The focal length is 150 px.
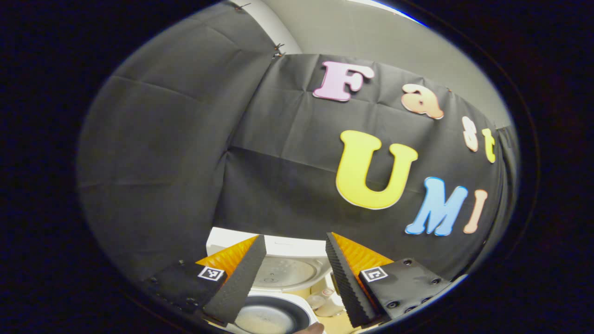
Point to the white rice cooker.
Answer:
(278,297)

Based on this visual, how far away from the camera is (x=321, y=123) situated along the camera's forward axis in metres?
0.65

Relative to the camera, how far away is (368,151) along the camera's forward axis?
1.877ft

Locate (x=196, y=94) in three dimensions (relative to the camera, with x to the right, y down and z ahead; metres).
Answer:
(-0.434, -0.363, 0.445)

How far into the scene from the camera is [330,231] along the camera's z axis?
595 mm

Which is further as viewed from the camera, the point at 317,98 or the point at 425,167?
the point at 317,98

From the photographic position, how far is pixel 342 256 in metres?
0.10

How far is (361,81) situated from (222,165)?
914 millimetres

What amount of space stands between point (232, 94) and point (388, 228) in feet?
3.49

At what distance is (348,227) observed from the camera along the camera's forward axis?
57.6cm

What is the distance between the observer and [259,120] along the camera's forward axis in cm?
73.3

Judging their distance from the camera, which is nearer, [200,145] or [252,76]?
[200,145]

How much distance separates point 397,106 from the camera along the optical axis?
0.55 m

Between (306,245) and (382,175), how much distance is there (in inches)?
19.18

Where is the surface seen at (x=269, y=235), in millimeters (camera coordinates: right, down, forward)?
(-141, 375, 660)

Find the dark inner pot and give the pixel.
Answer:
(269, 320)

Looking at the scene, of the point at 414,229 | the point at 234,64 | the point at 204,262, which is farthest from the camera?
the point at 234,64

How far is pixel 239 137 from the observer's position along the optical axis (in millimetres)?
741

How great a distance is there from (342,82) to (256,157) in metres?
0.65
